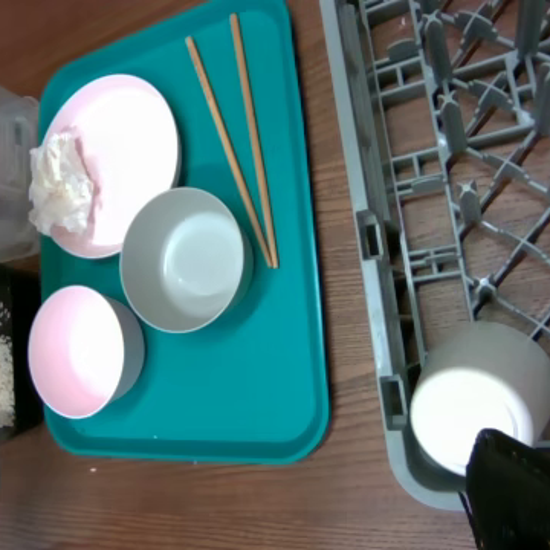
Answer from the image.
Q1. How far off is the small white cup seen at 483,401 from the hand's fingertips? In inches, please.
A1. 7.4 inches.

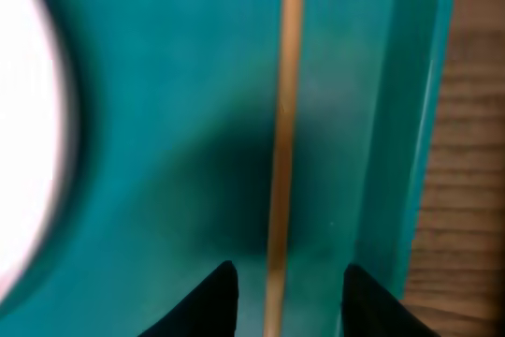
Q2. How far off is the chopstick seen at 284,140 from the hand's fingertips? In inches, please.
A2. 1.9 inches.

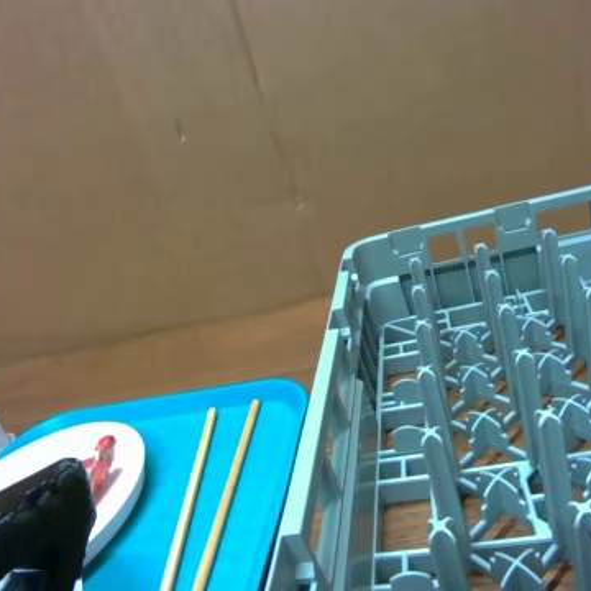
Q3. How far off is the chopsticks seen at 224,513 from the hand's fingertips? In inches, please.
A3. 11.6 inches.

